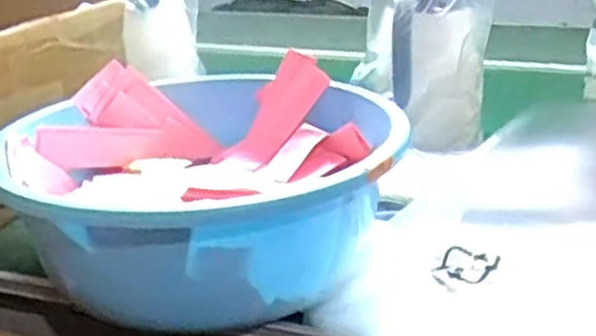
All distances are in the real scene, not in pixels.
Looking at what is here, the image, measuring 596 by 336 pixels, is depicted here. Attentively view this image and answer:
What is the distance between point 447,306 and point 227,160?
28.7cm

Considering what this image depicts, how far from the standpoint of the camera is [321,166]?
0.784m

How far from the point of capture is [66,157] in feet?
2.456

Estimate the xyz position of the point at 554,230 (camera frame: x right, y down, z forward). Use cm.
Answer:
(23.4, 5.7, 69.8)

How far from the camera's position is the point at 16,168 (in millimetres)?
697

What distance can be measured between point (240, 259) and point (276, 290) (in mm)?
44

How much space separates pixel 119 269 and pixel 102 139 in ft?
0.784

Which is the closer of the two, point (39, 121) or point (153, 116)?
point (39, 121)

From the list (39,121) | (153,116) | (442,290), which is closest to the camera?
(442,290)

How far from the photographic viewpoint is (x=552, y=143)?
84.1 cm

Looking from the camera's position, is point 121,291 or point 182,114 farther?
point 182,114

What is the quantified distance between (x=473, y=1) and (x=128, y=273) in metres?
0.526

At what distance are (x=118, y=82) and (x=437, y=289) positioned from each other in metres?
0.390

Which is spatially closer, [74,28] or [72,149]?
[72,149]

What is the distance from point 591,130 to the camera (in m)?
0.832

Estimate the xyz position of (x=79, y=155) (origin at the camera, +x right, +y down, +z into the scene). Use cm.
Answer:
(-21.1, -1.2, 76.0)

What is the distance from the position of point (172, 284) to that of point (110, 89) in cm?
30.4

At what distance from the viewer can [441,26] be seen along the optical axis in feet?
2.887

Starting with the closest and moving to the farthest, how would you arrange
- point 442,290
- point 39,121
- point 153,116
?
point 442,290, point 39,121, point 153,116

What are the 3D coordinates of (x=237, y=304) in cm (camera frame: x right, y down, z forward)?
(-4.5, 10.3, 58.4)

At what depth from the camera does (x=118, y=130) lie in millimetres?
803

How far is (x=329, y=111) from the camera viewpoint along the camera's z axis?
78.7cm

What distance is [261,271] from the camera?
56.8 centimetres
